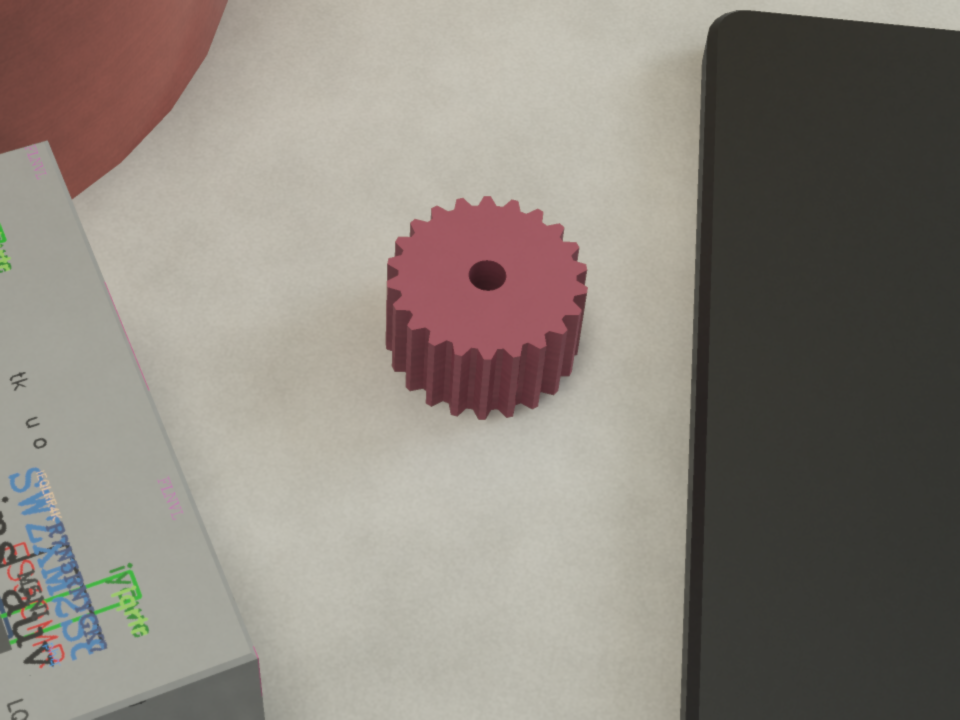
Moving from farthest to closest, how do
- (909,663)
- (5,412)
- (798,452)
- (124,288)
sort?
(124,288), (798,452), (909,663), (5,412)

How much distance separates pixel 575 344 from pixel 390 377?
0.036 metres

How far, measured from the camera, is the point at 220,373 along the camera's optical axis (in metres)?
0.381

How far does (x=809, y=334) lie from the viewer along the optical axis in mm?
378

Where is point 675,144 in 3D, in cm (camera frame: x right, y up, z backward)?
(4.1, 4.5, -41.8)

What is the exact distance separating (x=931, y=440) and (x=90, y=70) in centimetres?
17.2

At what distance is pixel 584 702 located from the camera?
0.347 metres

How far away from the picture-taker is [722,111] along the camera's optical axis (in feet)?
1.338

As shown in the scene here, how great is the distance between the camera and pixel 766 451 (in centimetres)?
36.3

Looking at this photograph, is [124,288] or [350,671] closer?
[350,671]

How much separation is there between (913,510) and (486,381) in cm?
8.0

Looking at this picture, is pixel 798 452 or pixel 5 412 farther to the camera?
pixel 798 452

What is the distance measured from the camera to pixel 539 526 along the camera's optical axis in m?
0.366

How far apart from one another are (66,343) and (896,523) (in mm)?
150

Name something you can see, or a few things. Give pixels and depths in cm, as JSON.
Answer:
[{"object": "gear", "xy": [484, 307], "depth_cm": 36.7}]

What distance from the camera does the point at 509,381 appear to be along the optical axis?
1.208 feet

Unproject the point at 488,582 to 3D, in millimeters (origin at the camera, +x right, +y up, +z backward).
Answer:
(2, -40, -359)

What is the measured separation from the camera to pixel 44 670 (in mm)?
278
